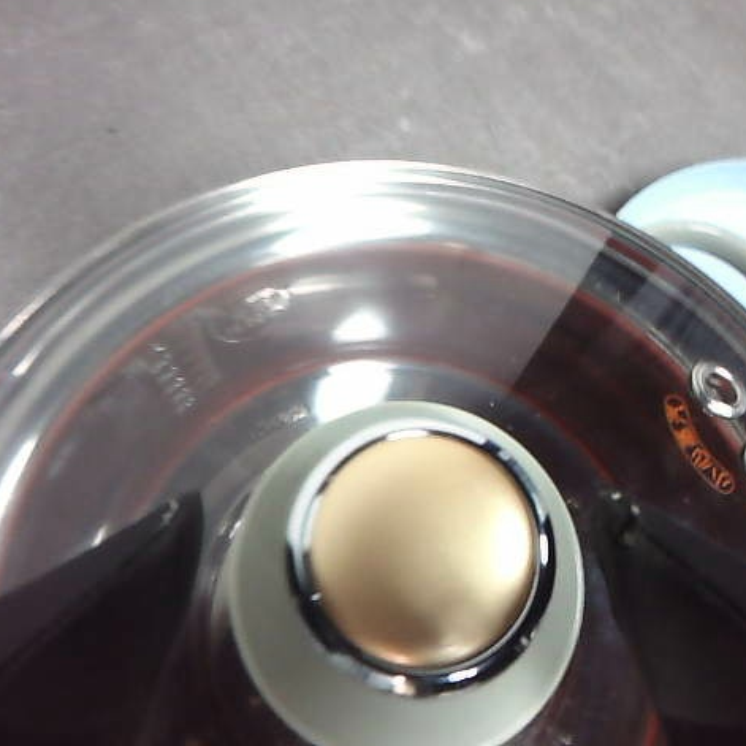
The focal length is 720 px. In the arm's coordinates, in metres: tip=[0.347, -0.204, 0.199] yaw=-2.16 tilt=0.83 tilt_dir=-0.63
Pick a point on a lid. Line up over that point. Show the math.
Lid: pixel (315, 341)
Where the gripper would land: (399, 512)
Gap right in the picture ≈ -0.025 m
Gap up in the picture ≈ 0.081 m
Picture right, in the arm's axes = (cos(yaw), sin(yaw)) = (cos(-2.16), sin(-2.16)) = (-0.556, -0.831)
Picture up, in the arm's axes = (-sin(yaw), cos(yaw)) = (0.831, -0.556)
Move = gap right * picture right + gap up * picture up = -0.025 * (-0.556, -0.831) + 0.081 * (0.831, -0.556) = (0.081, -0.024) m
New position = tip + move = (0.347, -0.204) + (0.081, -0.024) = (0.428, -0.228) m
Distance to move = sqrt(0.081^2 + (-0.024)^2) = 0.084 m
Lined up before the move (within 0.02 m)? 0.084 >= 0.02, so no
